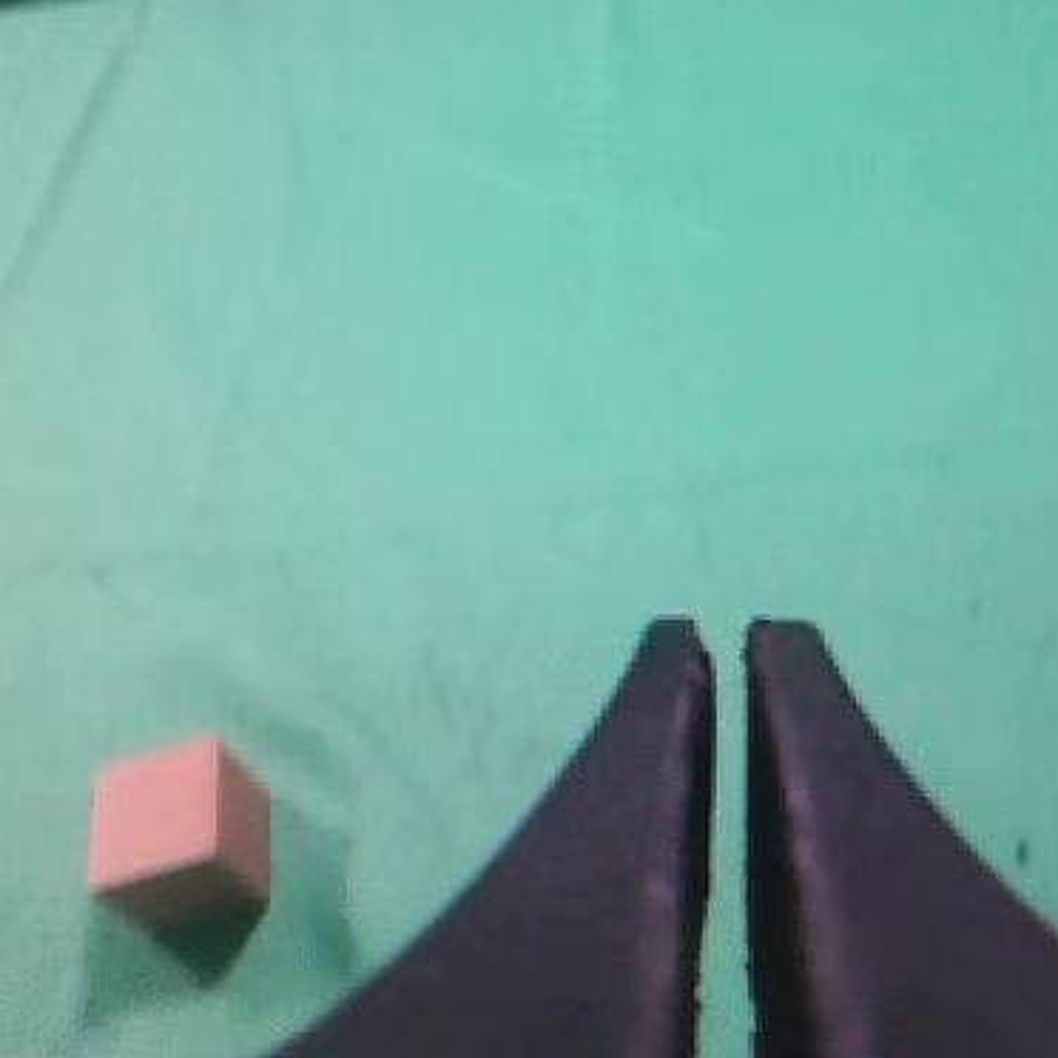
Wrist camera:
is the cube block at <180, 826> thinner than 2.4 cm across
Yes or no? no
